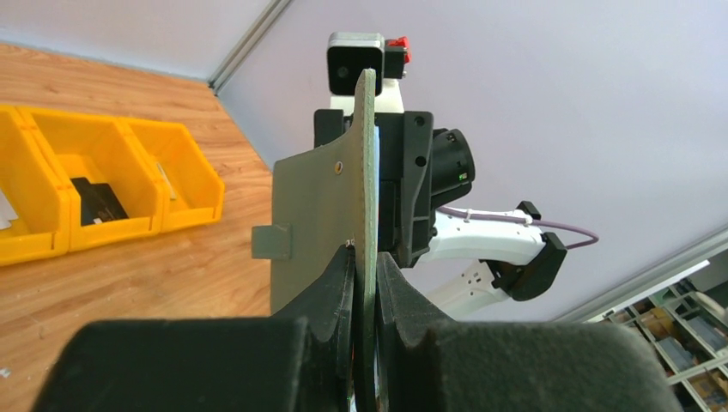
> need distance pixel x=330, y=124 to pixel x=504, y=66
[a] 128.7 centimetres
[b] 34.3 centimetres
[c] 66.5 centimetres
c
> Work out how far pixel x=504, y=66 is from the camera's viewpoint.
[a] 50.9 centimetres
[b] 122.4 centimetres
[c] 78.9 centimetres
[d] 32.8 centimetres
c
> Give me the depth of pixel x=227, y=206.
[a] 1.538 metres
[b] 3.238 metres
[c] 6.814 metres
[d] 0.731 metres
d
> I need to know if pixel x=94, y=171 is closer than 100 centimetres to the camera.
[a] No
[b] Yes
b
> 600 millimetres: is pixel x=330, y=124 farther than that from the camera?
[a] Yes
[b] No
b
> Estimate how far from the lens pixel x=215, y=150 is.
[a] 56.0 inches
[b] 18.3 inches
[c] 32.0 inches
c
